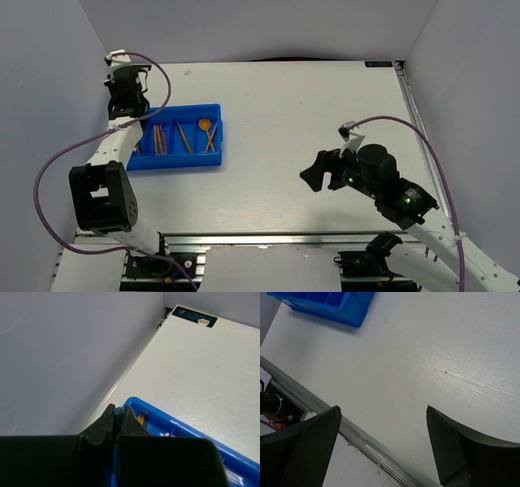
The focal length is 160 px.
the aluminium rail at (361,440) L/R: left
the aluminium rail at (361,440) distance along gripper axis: 6.6 cm
